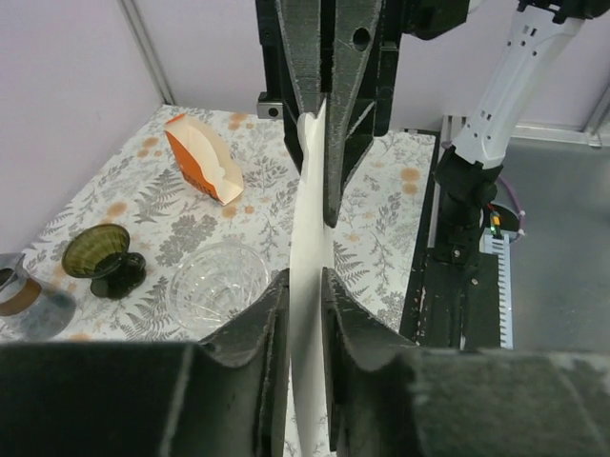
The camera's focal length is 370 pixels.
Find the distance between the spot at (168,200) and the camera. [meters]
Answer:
0.758 metres
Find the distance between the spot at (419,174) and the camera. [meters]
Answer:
0.740 metres
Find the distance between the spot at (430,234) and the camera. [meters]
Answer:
0.645 metres
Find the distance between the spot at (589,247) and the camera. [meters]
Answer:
0.597 metres
